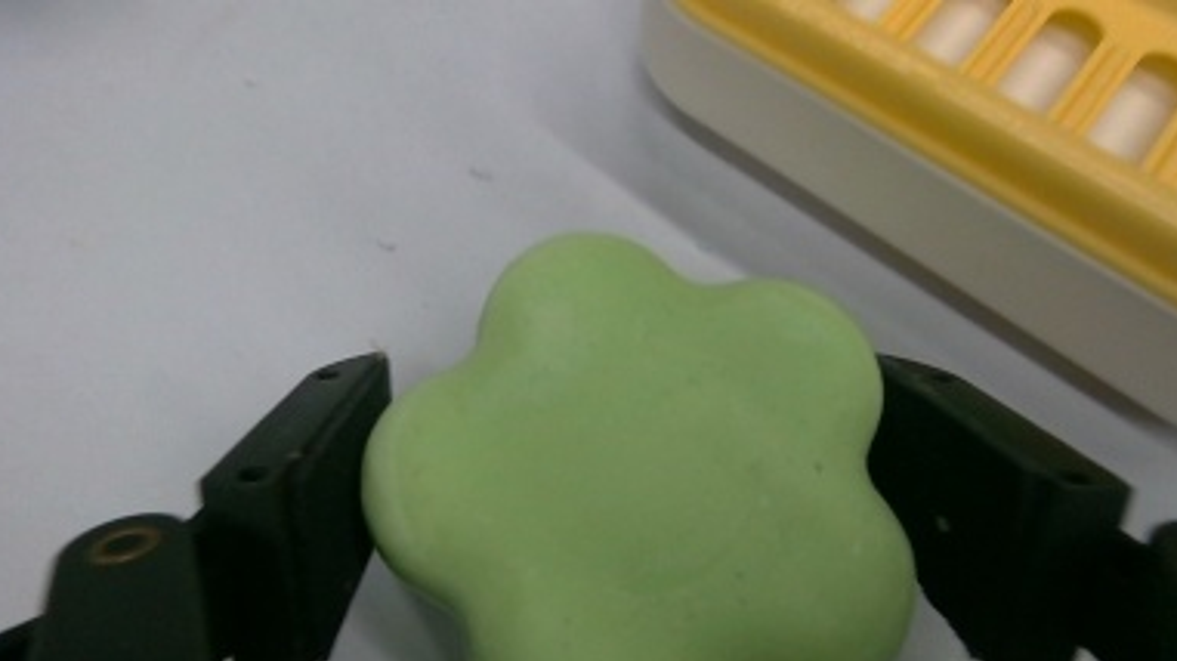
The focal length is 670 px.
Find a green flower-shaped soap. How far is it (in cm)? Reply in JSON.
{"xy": [622, 498], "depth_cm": 6.3}
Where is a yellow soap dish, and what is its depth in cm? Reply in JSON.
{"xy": [999, 125], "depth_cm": 8.6}
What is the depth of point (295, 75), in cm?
13.8
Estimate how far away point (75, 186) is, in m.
0.129
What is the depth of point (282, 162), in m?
0.130
